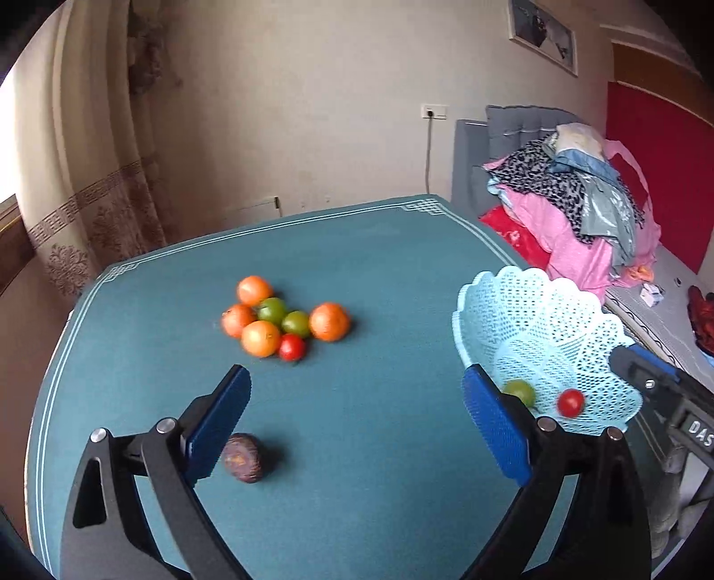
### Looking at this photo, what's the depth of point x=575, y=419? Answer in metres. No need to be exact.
Its depth is about 0.17 metres.

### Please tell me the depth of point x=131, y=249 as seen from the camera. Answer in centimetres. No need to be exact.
68 centimetres.

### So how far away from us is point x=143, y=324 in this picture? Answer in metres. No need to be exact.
0.29 metres.

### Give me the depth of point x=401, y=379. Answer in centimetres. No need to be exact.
Point x=401, y=379 sits about 25 centimetres away.

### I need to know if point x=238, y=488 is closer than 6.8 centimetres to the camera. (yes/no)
no

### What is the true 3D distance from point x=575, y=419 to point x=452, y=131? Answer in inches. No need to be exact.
My estimate is 69 inches.

